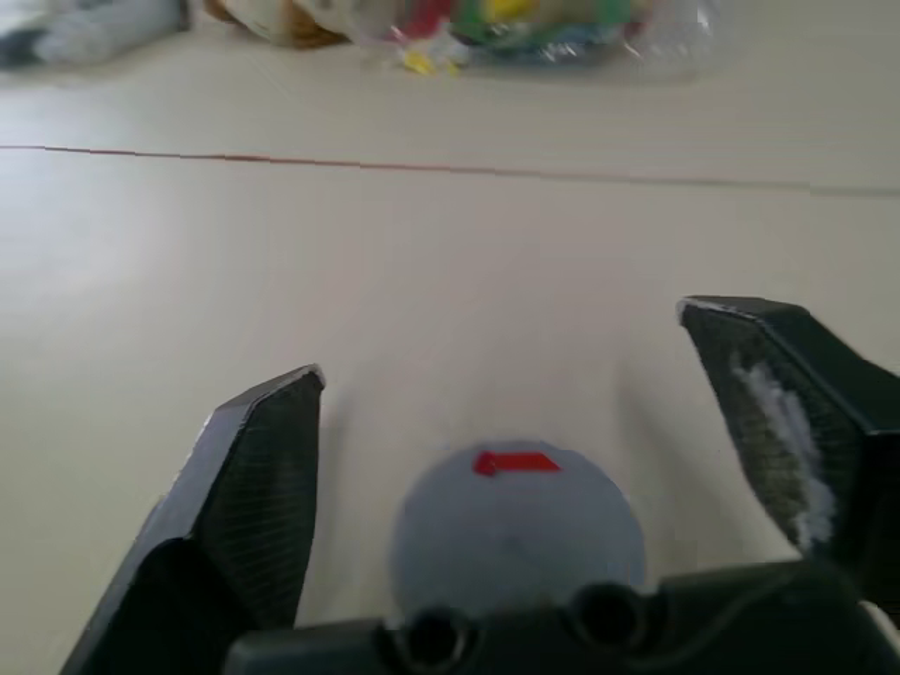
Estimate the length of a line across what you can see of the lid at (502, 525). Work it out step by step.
Real size ≈ 3.9 cm
Opposite edges: (392, 543), (629, 505)
Size in the image = √((629 − 392)² + (543 − 505)²) = 240 px
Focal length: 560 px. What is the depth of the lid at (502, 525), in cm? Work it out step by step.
Depth = focal length × real size / size in the image = 560 × 3.9 / 240 = 9.1 cm
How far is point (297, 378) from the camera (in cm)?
9.5
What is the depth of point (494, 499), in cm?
9.2
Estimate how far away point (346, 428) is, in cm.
12.9
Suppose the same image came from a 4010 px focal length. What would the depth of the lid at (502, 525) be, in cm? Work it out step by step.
Depth = focal length × real size / size in the image = 4010 × 3.9 / 240 = 65.2 cm
